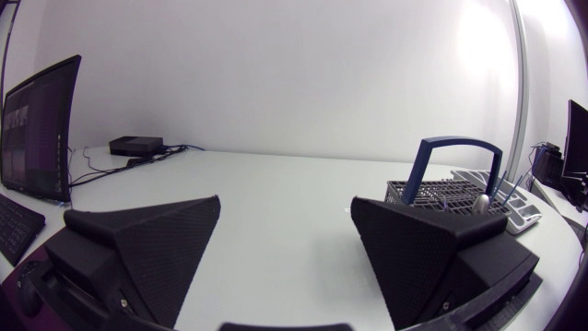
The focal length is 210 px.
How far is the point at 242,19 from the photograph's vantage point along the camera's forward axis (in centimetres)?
62.5

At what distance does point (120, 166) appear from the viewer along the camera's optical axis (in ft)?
1.802

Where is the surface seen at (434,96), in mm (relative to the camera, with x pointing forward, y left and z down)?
(739, -630, -292)

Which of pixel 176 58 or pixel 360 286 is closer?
pixel 360 286

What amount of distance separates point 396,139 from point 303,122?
0.406 metres

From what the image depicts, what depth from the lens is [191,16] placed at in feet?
1.974

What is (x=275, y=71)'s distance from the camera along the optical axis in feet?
2.317

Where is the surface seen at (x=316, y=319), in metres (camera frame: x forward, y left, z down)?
(0.206, -0.030, 0.191)

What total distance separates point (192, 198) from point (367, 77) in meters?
0.719

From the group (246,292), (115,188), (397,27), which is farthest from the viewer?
(397,27)

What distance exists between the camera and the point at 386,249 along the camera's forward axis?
0.073m

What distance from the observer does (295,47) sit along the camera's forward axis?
674 mm

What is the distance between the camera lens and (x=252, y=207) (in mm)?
447

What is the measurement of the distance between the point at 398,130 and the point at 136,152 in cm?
106.1

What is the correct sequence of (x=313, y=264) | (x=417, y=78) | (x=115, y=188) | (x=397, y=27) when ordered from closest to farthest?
(x=313, y=264), (x=115, y=188), (x=397, y=27), (x=417, y=78)

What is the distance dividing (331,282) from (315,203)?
232 mm

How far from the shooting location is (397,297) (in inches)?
2.41

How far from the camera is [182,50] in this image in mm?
655

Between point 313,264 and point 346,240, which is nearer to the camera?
point 313,264

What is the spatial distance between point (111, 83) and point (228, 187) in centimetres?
86.3

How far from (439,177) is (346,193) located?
443mm

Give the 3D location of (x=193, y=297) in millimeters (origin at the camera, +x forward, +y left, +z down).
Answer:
(212, 129, 177)

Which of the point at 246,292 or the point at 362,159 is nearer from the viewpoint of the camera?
the point at 246,292
